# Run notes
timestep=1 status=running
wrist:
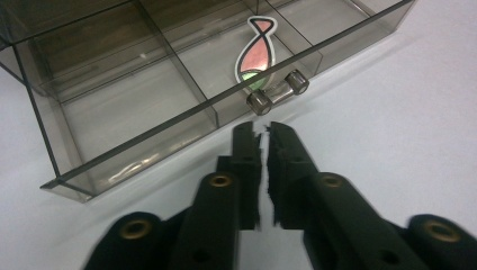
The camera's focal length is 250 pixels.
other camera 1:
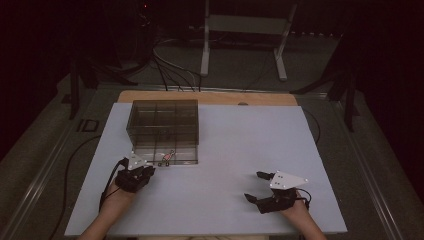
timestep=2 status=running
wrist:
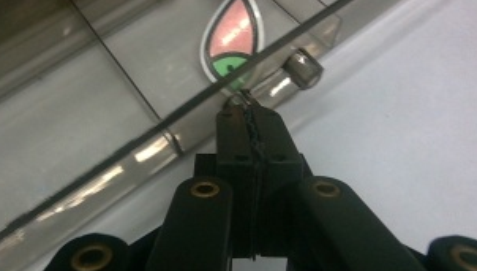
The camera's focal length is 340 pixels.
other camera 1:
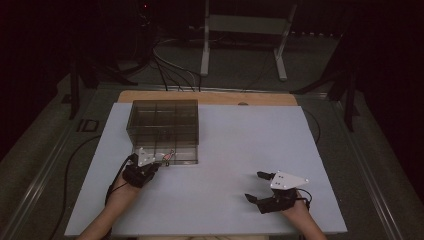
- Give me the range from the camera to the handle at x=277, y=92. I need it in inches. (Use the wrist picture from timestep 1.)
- 5.3 in
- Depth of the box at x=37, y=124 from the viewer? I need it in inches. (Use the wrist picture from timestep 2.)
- 5.0 in
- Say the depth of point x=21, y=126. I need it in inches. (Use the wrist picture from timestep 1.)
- 5.6 in
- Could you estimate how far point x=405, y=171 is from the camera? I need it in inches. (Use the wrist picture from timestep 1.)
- 5.1 in
